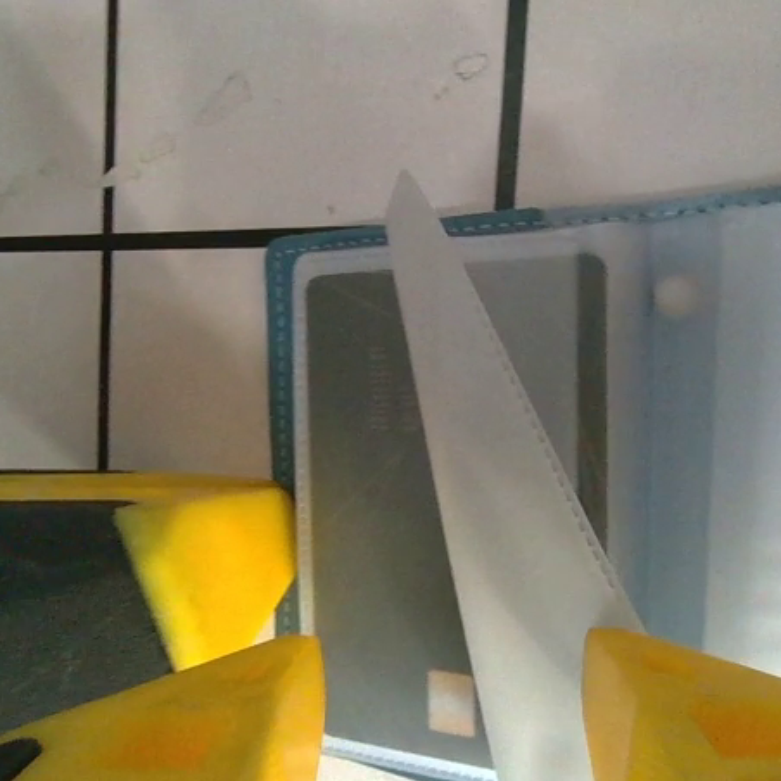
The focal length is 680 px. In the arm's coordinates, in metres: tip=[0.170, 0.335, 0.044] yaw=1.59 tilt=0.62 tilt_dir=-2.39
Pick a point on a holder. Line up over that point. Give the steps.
Holder: pixel (284, 342)
Going straight down, the gripper lands at: (528, 604)
Error right in the picture ≈ -0.049 m
Error up in the picture ≈ 0.050 m
Picture right, in the arm's axes = (cos(yaw), sin(yaw)) = (cos(1.59), sin(1.59)) = (-0.019, 1.000)
Picture up, in the arm's axes = (-sin(yaw), cos(yaw)) = (-1.000, -0.019)
Move = error right × picture right + error up × picture up = -0.049 × (-0.019, 1.000) + 0.050 × (-1.000, -0.019) = (-0.049, -0.050) m
Target = tip + move = (0.170, 0.335) + (-0.049, -0.050) = (0.121, 0.285) m
Distance to move = √((-0.049)² + (-0.050)²) = 0.070 m
Already lined up (within 0.02 m)? 0.070 ≥ 0.02, so no
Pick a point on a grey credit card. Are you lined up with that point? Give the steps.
Grey credit card: pixel (375, 515)
Going straight down, the gripper lands at: (528, 604)
Error right in the picture ≈ -0.023 m
Error up in the picture ≈ 0.016 m
Picture right, in the arm's axes = (cos(yaw), sin(yaw)) = (cos(1.59), sin(1.59)) = (-0.019, 1.000)
Picture up, in the arm's axes = (-sin(yaw), cos(yaw)) = (-1.000, -0.019)
Move = error right × picture right + error up × picture up = -0.023 × (-0.019, 1.000) + 0.016 × (-1.000, -0.019) = (-0.016, -0.023) m
Target = tip + move = (0.170, 0.335) + (-0.016, -0.023) = (0.154, 0.312) m
Distance to move = √((-0.016)² + (-0.023)²) = 0.028 m
Lined up (within 0.02 m)? 0.028 ≥ 0.02, so no
